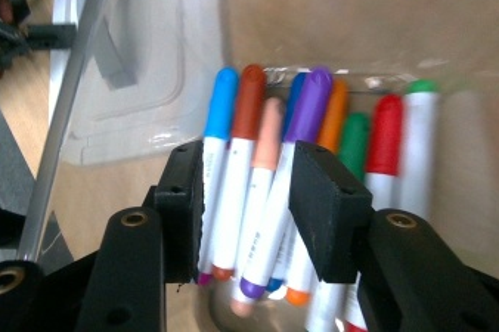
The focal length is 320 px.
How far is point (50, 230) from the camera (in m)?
0.28
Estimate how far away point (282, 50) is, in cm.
22.9
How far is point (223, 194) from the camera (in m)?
0.20
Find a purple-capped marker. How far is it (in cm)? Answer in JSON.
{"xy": [312, 106], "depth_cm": 18.3}
